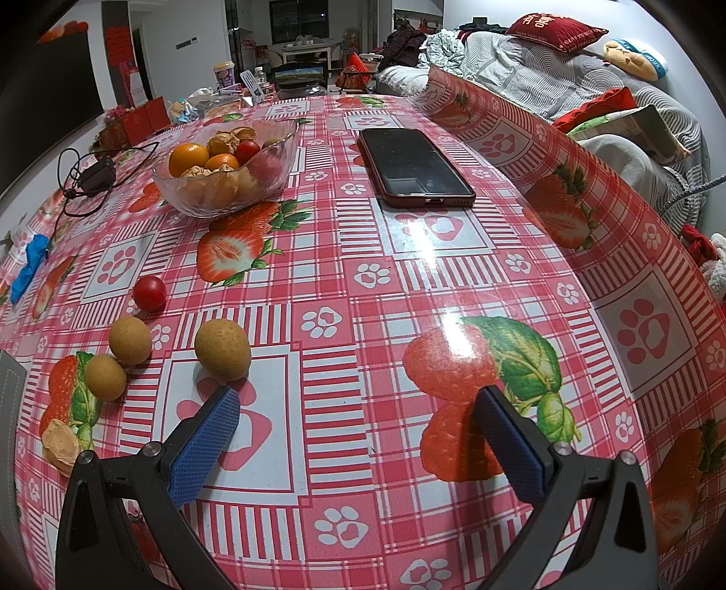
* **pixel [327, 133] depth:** 288 millimetres.
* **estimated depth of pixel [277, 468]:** 93 millimetres.
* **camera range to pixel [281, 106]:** 384 millimetres.
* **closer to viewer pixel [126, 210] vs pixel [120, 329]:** Pixel [120, 329].
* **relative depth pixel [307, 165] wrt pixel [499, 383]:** 119 millimetres.
